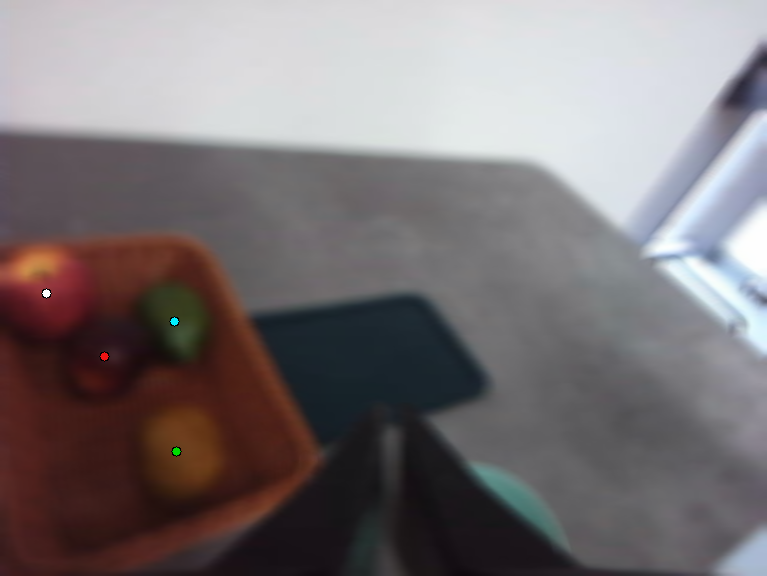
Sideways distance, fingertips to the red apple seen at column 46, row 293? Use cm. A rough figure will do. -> left by 26
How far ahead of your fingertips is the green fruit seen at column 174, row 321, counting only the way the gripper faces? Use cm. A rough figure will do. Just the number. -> 31
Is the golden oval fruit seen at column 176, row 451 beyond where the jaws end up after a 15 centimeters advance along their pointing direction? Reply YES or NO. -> YES
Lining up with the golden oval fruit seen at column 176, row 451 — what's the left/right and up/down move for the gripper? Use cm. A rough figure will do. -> left by 15, down by 16
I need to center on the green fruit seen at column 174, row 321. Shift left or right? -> left
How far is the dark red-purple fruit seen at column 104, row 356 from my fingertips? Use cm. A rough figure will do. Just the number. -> 35
